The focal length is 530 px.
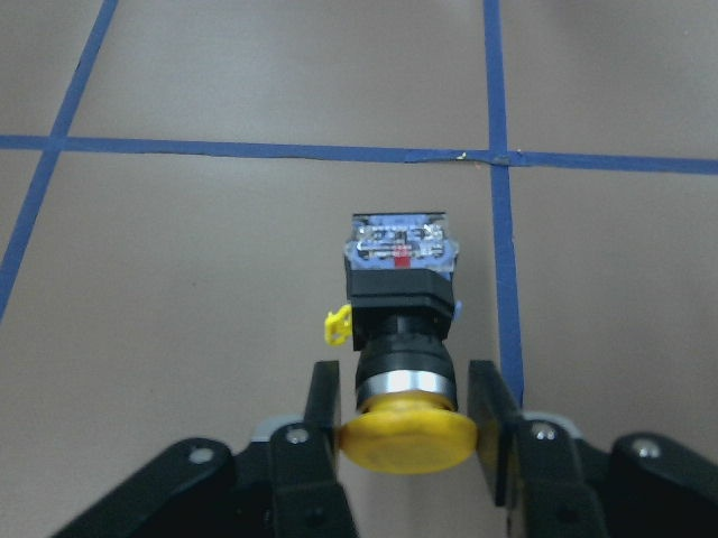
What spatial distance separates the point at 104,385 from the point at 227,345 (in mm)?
55

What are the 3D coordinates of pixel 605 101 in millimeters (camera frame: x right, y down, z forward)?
(136, -96, 301)

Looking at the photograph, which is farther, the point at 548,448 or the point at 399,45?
the point at 399,45

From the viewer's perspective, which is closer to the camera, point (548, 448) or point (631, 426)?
point (548, 448)

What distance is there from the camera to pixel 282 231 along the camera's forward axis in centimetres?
26.5

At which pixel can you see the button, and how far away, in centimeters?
[401, 293], 16.0 centimeters

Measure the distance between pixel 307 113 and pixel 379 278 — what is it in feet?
0.545

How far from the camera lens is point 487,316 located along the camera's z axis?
9.63 inches

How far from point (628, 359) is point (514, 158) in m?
0.118

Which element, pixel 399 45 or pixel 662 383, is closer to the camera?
pixel 662 383

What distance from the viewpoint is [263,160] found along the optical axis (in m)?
0.285

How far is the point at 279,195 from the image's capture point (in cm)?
27.5

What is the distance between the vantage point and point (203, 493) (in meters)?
0.099

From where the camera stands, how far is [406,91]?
30.5 centimetres

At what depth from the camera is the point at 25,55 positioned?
0.320 metres

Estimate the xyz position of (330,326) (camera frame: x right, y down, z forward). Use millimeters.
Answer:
(-13, 20, 175)

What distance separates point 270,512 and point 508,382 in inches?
6.65

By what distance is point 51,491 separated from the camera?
8.39 inches
